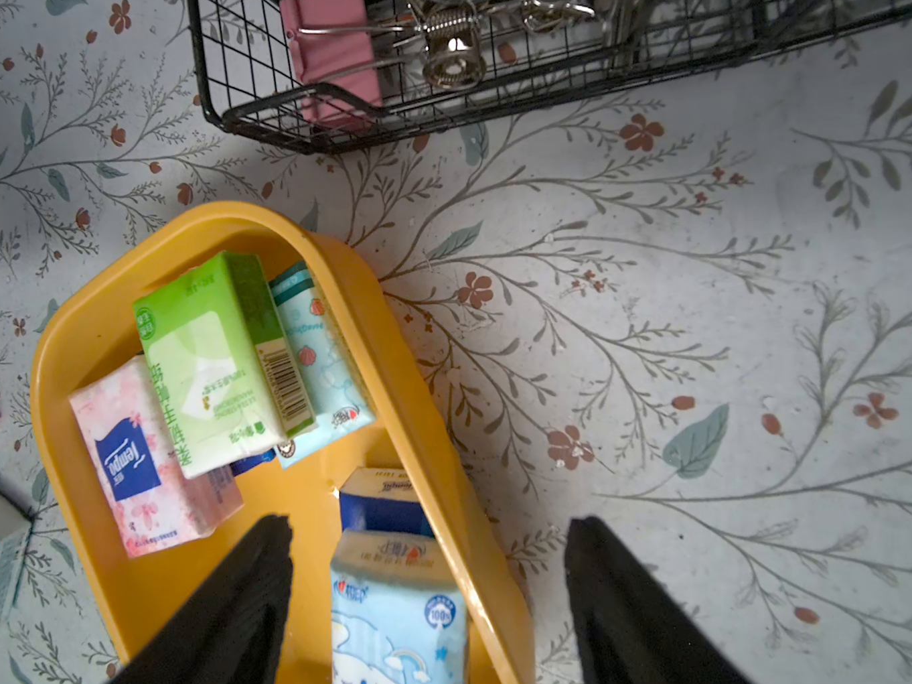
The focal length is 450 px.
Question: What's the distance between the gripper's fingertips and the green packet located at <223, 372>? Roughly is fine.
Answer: About 12 cm.

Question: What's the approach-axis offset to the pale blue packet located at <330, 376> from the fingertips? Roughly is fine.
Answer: About 10 cm.

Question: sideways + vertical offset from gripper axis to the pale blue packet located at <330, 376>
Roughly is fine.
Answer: 5 cm to the left and 4 cm down.

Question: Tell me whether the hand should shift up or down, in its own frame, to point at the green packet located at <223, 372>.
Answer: Down.

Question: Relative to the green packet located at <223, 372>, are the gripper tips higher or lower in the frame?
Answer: Lower.

